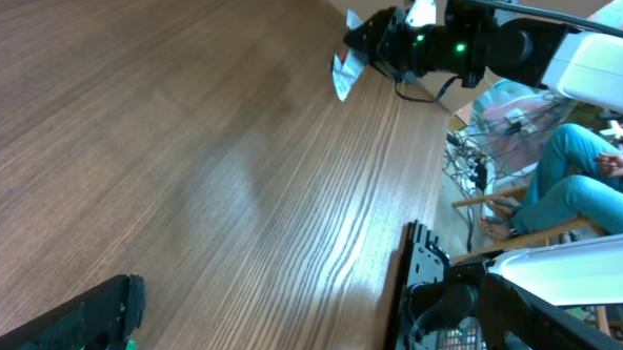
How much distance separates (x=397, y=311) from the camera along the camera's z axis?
1.668 ft

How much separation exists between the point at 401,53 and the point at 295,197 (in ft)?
0.802

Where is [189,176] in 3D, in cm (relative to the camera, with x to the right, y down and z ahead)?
(-15.2, 0.1, 42.5)

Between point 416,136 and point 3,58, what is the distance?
0.670m

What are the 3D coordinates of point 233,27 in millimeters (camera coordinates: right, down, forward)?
(-133, -250, 573)

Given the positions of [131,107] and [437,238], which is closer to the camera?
[131,107]

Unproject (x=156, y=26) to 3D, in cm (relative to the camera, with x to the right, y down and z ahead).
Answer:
(-22.7, -21.7, 49.0)

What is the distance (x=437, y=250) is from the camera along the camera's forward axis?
1.888 feet

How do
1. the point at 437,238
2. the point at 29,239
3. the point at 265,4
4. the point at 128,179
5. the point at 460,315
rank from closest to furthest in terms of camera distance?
1. the point at 29,239
2. the point at 128,179
3. the point at 460,315
4. the point at 437,238
5. the point at 265,4

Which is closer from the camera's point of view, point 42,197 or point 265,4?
point 42,197

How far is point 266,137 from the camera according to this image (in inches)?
20.23

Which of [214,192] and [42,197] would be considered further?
[214,192]

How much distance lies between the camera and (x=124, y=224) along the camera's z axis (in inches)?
14.28

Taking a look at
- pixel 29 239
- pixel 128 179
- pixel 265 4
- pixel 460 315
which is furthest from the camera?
pixel 265 4

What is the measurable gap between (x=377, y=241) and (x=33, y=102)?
48.5 cm

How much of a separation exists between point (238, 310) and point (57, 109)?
305mm

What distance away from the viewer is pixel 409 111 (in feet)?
2.479

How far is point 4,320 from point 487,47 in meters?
0.519

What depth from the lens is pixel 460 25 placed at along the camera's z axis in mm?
393

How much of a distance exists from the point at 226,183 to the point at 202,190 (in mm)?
34

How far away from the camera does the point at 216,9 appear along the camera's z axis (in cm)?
56.9

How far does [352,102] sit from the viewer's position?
65.9 centimetres

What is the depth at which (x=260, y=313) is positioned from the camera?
0.402 meters
